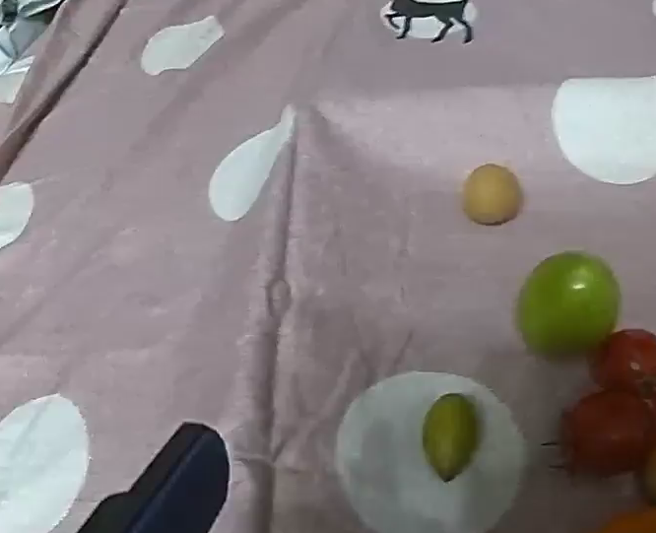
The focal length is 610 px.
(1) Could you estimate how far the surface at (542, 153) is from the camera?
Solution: 28.1 cm
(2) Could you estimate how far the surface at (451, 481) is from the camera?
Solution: 19.5 cm
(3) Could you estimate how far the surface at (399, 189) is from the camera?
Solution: 28.6 cm
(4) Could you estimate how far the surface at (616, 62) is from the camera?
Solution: 33.1 cm
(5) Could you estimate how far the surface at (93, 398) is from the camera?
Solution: 25.6 cm
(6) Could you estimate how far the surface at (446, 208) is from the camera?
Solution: 27.9 cm
